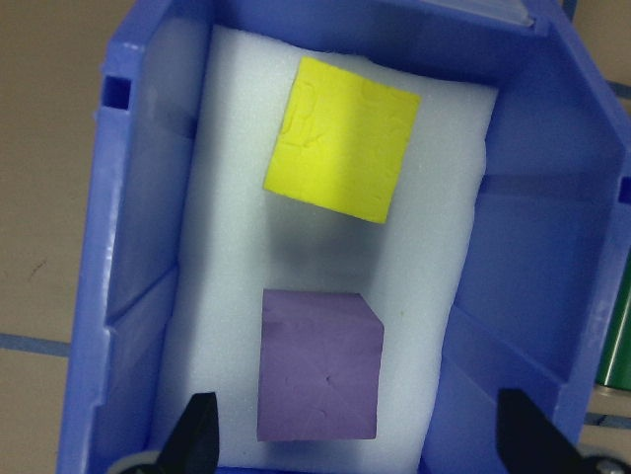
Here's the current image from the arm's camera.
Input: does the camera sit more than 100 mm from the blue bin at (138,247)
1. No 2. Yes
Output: 2. Yes
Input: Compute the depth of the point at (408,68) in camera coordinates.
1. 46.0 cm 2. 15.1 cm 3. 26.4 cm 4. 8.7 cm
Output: 3. 26.4 cm
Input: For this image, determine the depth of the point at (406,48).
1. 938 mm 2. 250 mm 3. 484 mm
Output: 2. 250 mm
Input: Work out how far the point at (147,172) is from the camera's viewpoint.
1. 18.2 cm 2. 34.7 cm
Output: 1. 18.2 cm
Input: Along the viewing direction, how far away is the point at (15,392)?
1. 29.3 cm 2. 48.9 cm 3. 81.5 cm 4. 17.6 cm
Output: 1. 29.3 cm
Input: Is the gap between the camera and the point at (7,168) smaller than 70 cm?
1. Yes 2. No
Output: 1. Yes
